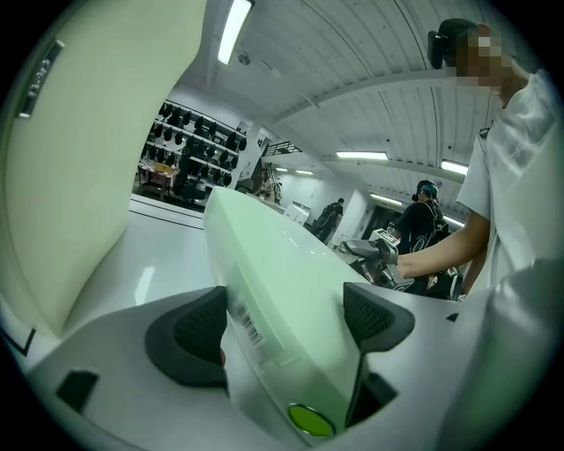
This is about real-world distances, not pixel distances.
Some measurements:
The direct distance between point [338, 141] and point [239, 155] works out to 8.2 feet.
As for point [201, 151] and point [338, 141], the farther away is point [338, 141].
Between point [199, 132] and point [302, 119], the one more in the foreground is point [199, 132].
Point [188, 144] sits 6.4 feet from the camera.
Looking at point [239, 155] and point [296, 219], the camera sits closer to point [296, 219].
